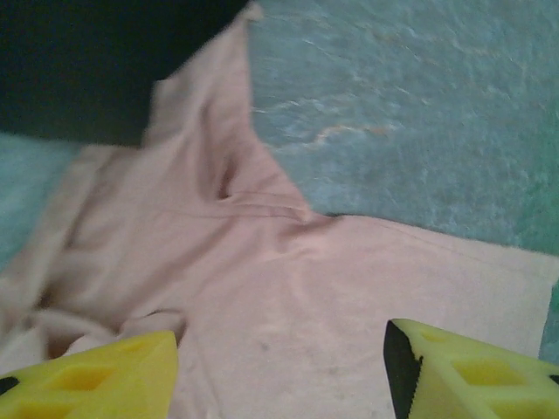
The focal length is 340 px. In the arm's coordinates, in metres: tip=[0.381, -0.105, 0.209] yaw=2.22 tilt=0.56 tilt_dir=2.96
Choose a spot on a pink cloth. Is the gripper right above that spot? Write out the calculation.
Pink cloth: pixel (185, 235)
Where the gripper would land: (179, 237)
Error right in the picture: about 0.003 m
Error up in the picture: about 0.001 m
Picture right, in the arm's axes = (cos(yaw), sin(yaw)) = (cos(2.22), sin(2.22)) = (-0.605, 0.797)
Picture up, in the arm's axes = (-sin(yaw), cos(yaw)) = (-0.797, -0.605)
Move = error right * picture right + error up * picture up = 0.003 * (-0.605, 0.797) + 0.001 * (-0.797, -0.605) = (-0.003, 0.002) m
New position = tip + move = (0.381, -0.105) + (-0.003, 0.002) = (0.378, -0.103) m
Distance to move = sqrt((-0.003)^2 + 0.002^2) = 0.004 m
Lined up (within 0.02 m)? 0.004 < 0.02, so yes
